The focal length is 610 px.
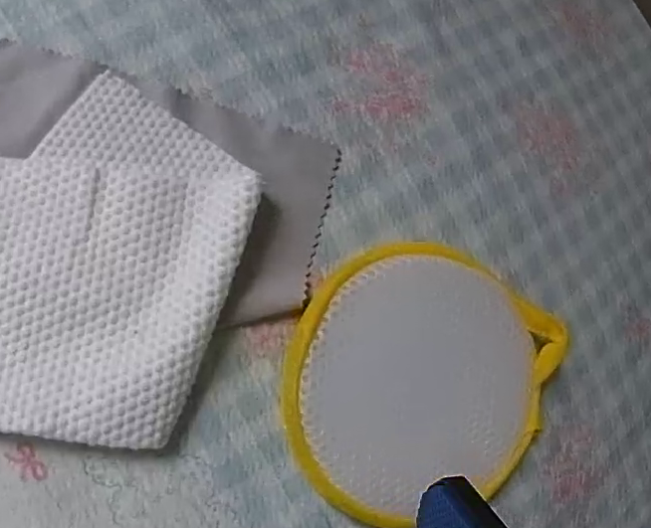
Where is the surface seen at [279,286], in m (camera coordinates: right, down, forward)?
(-0.017, 0.008, 0.227)

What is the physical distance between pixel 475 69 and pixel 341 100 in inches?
3.15

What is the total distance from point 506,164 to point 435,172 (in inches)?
1.68

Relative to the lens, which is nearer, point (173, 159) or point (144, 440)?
point (144, 440)

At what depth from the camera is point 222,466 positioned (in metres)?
0.211

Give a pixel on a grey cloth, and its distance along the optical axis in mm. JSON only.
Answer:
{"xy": [284, 194], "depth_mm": 235}

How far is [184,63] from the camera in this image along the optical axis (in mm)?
229

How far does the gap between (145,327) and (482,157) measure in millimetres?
170

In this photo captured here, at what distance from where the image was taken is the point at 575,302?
0.284 m

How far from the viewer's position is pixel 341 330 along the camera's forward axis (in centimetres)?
22.3

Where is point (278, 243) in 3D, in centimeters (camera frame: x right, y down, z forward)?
(-1.8, -0.8, 23.0)

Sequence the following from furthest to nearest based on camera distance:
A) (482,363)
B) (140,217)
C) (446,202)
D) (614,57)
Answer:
(614,57) → (446,202) → (482,363) → (140,217)

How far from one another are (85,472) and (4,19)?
178 millimetres

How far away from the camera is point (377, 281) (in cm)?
23.1

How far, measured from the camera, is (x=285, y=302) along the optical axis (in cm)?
22.7

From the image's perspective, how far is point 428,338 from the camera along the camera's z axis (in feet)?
0.764

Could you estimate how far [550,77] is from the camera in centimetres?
30.7

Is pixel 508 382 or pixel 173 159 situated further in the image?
pixel 508 382
